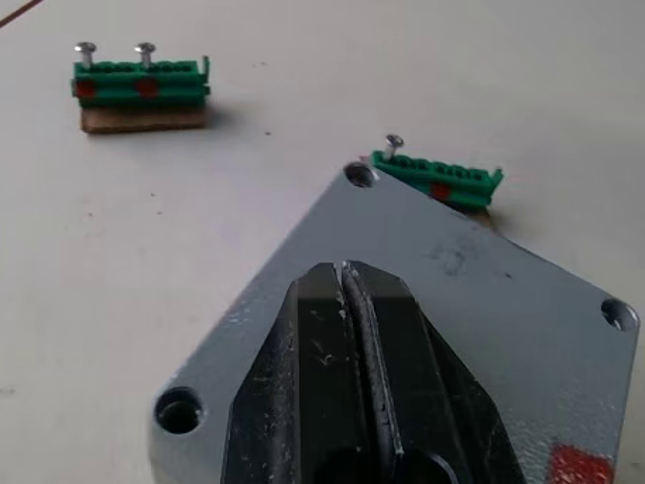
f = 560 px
The lid located at (498, 336) has a depth from the camera of 11.6 cm.
The point at (593, 449) lies at roughly 10.4 cm from the camera.
Of the two, the point at (89, 185) and the point at (443, 155), the farther is the point at (443, 155).
The z-distance from the camera to the point at (96, 480) is 12.9 cm.
